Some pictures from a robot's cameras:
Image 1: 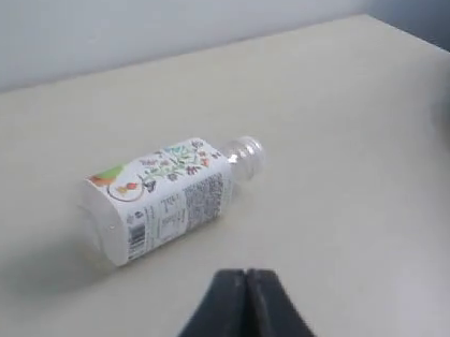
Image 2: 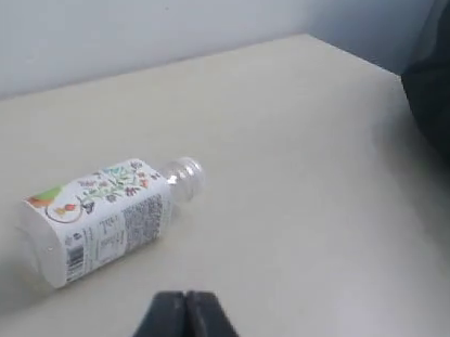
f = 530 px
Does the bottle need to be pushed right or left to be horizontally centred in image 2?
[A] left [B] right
B
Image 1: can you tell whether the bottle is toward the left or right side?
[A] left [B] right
A
